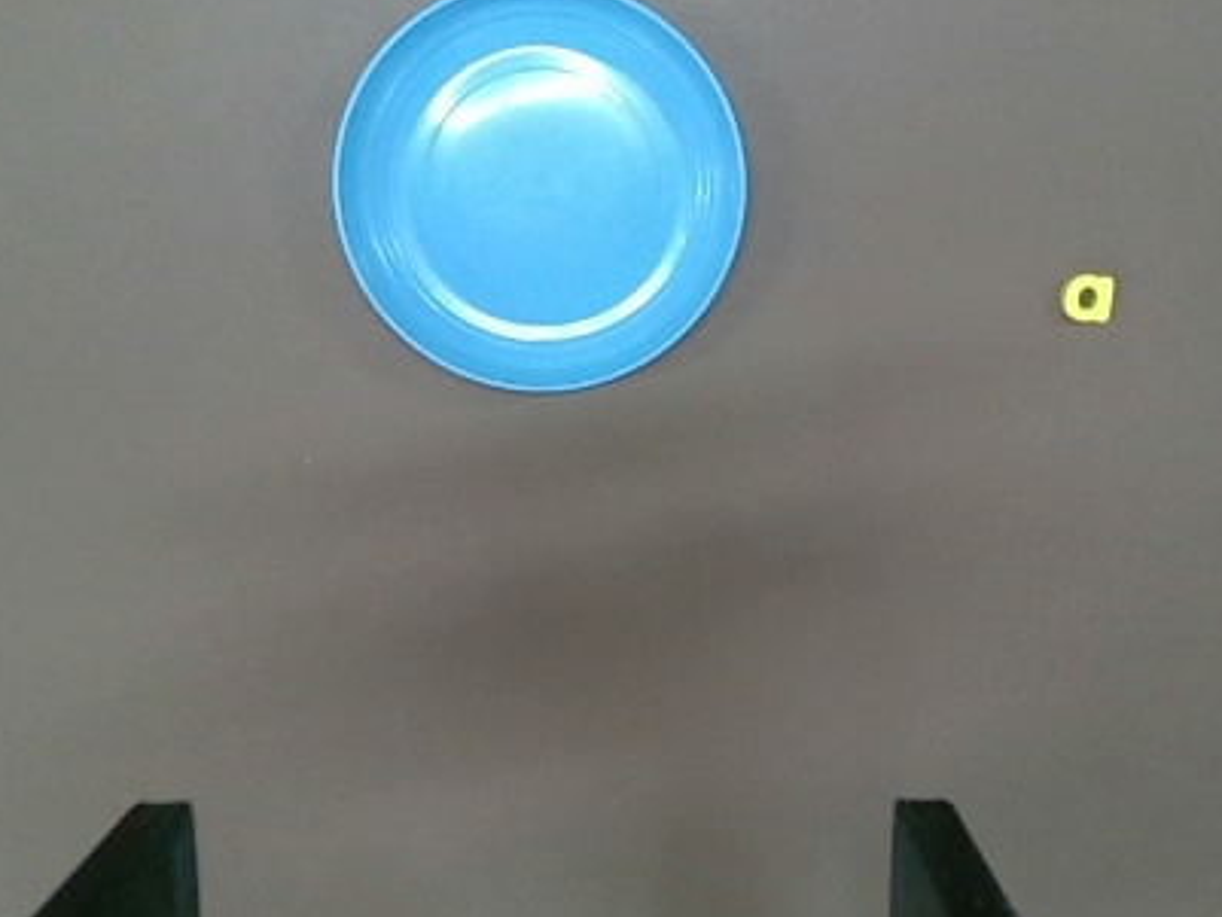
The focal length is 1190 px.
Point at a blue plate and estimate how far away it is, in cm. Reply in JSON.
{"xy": [540, 169], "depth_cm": 58.5}
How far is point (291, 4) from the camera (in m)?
0.57
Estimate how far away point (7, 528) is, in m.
0.61
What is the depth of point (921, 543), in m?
0.63
